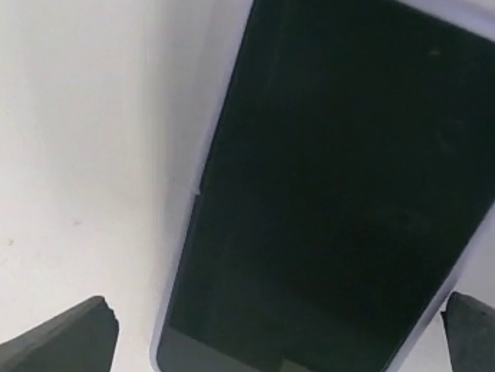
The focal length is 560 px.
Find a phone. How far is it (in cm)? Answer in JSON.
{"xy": [385, 109], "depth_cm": 13.6}
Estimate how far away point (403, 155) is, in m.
0.140
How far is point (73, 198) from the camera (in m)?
0.184
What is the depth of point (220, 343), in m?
0.189
